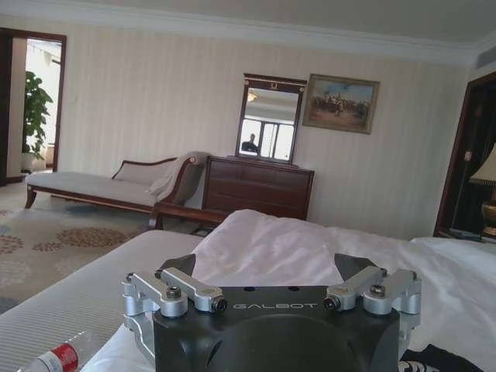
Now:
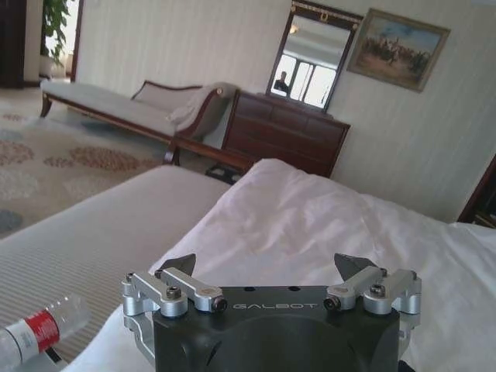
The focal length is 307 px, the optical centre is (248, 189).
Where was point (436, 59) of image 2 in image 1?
[375, 105]
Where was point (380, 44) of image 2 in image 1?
[325, 100]
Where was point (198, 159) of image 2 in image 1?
[181, 224]
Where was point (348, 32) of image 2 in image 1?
[297, 94]
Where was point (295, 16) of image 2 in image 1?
[250, 88]
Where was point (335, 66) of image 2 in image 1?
[293, 123]
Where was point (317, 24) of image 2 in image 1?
[270, 91]
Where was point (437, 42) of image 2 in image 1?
[372, 92]
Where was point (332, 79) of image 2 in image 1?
[292, 134]
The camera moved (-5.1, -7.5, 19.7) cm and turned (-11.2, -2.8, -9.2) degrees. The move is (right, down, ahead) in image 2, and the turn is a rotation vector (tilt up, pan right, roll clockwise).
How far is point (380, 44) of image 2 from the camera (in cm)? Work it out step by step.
Same point in image 1: (325, 100)
Lens distortion: small
With the camera's turn undone = (325, 100) rotated by (11.2, 2.8, 9.2) degrees = (367, 45)
Parallax in x = 367 - 380 = -13 px
Pixels from centre = 367 - 248 = 119 px
Depth = (focal length × move right - pixels from centre × move ahead) / parallax = (307 × (-5.1) - 119 × 19.7) / (-13) = (-1565.7 - 2344.3) / (-13) = -3910 / (-13) = 300.8 cm
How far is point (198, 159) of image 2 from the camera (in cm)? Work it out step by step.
Same point in image 1: (181, 224)
Lens distortion: small
With the camera's turn undone = (181, 224) rotated by (11.2, 2.8, 9.2) degrees = (197, 154)
Parallax in y = 154 - 159 = -5 px, too small to triangulate
Depth ≈ 340.3 cm
